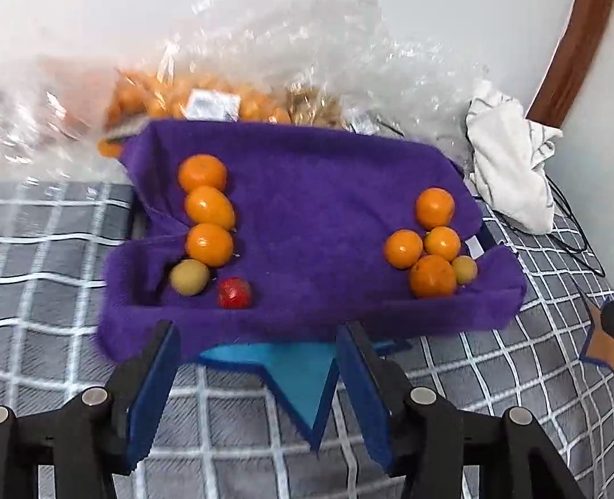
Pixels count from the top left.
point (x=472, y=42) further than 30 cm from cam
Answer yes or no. Yes
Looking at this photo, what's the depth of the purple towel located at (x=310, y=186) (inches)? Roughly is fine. 13 in
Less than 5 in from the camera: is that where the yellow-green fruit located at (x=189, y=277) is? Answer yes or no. No
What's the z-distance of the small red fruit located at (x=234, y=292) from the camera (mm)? 224 mm
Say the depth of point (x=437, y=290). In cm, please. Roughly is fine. 27 cm
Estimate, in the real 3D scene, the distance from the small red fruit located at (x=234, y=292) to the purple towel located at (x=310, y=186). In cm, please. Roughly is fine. 15 cm
